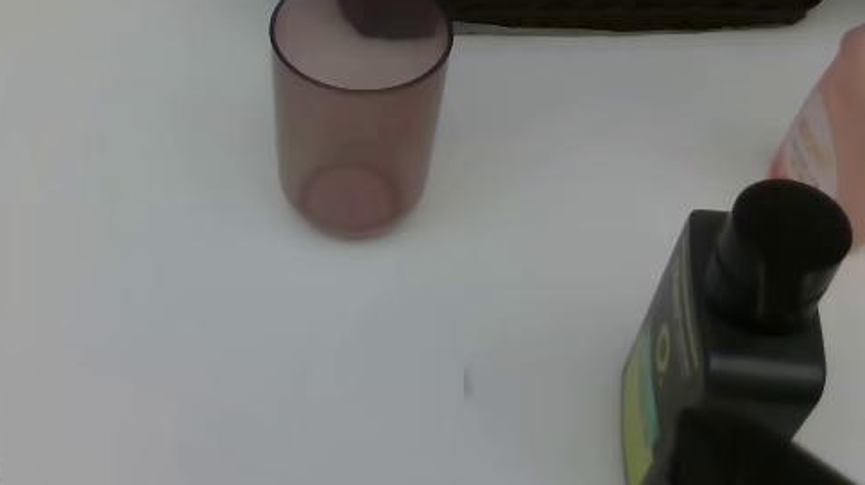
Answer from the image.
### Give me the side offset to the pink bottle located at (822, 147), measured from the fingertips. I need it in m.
About 0.208 m right, I think.

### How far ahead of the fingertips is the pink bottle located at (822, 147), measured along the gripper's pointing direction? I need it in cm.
30.7 cm in the pointing direction.

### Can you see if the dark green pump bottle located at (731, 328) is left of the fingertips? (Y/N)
N.

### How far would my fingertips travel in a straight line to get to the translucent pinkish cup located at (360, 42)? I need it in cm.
About 32.8 cm from the translucent pinkish cup located at (360, 42).

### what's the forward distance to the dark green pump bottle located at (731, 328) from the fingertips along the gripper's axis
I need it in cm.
Looks like 17.0 cm.

